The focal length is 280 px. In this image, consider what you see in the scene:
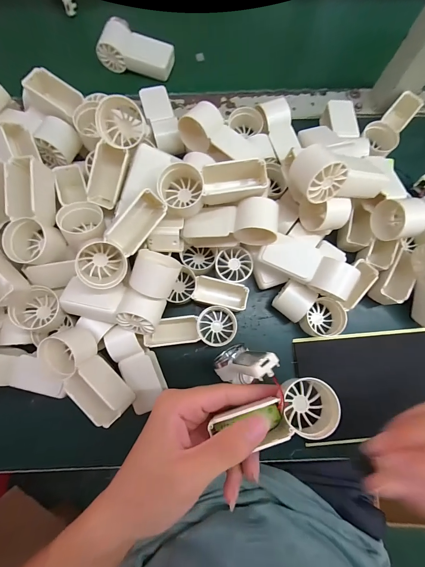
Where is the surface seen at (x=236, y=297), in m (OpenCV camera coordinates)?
(0.027, 0.016, 0.313)

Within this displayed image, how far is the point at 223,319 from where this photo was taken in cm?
30.8

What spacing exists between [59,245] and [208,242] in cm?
14.2

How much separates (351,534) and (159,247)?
0.404 m

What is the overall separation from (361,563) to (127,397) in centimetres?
30.6

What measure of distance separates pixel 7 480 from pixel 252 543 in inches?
32.80

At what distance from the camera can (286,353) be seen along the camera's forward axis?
1.004 feet

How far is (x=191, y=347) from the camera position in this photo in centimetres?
30.6

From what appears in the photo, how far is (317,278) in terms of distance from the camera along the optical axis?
26.0cm

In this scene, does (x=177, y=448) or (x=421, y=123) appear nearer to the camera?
(x=177, y=448)

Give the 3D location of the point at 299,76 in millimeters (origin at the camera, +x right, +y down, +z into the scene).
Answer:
(236, -562, 755)

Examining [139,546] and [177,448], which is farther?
[139,546]

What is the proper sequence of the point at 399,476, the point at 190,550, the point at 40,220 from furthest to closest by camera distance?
the point at 190,550
the point at 40,220
the point at 399,476

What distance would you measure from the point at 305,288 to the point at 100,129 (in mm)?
239

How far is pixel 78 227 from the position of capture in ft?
0.929

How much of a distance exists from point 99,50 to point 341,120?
1.061 ft

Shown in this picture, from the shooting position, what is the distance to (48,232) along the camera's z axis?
0.246m

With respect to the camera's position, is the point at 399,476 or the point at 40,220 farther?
the point at 40,220

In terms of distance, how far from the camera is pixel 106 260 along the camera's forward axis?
0.844ft

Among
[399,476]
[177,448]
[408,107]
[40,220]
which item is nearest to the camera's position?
[399,476]

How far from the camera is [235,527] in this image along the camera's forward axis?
30.5cm

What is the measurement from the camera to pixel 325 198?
0.826 ft

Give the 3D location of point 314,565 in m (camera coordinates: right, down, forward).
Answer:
(0.099, 0.274, 0.270)
